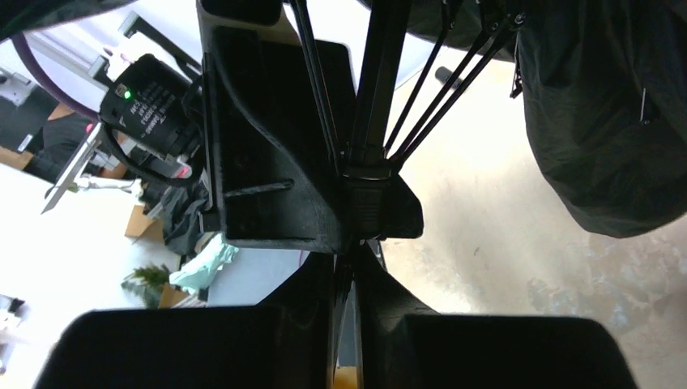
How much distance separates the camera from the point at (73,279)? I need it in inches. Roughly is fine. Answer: 88 in
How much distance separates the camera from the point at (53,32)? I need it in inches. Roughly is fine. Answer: 25 in
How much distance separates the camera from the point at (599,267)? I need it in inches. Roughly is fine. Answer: 15 in
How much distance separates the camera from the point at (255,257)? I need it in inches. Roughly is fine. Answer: 32 in
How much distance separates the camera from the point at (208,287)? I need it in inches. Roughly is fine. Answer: 35 in
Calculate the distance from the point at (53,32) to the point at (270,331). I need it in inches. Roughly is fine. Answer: 35 in
